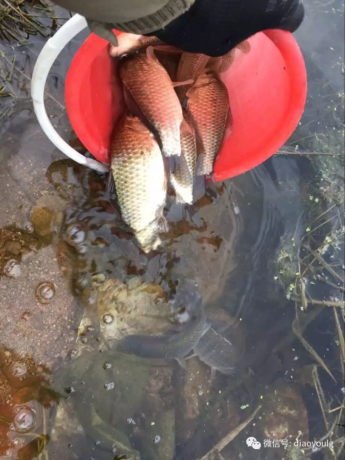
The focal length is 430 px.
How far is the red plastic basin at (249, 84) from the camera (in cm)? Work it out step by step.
Endpoints: (64, 100), (307, 92)
True size ≈ 29.9 cm
Size in pixels = √((307 - 64)² + (100 - 92)²) = 243 px
Depth = focal length · true size / size in pixels = 430 · 29.9 / 243 = 52.9 cm
